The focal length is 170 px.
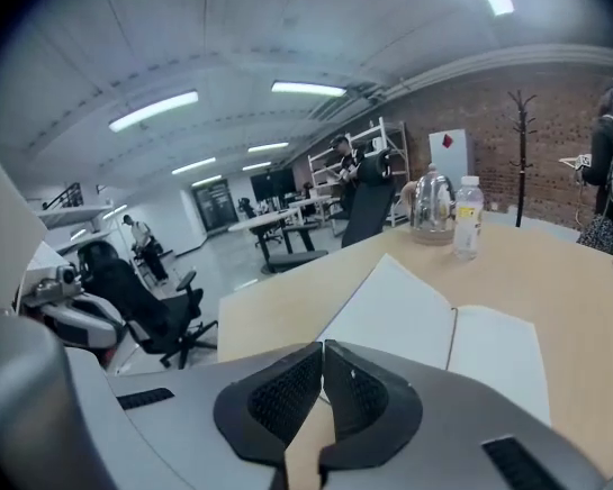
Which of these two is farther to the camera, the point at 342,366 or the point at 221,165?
the point at 221,165

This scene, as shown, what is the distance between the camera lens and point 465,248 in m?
0.31

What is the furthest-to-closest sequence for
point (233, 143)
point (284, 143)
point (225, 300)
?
point (284, 143) → point (233, 143) → point (225, 300)

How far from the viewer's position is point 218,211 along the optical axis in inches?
222.21

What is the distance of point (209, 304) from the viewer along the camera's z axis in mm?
1957

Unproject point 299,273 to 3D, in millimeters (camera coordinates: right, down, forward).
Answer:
(-19, 80, 471)

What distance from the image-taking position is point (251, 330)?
0.29 meters

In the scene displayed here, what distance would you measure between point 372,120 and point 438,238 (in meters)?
4.08

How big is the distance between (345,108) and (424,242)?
4.09 meters

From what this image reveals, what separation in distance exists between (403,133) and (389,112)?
58.0cm

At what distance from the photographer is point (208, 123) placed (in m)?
2.99

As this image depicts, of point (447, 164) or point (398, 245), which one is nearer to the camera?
point (398, 245)

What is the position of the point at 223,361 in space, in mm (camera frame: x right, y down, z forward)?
(-145, 192, 235)

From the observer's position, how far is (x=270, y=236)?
3989mm

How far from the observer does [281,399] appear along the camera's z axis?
0.188 feet

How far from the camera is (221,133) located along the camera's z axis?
3571mm

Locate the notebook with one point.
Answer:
[438, 335]

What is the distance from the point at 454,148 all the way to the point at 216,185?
6.39 m
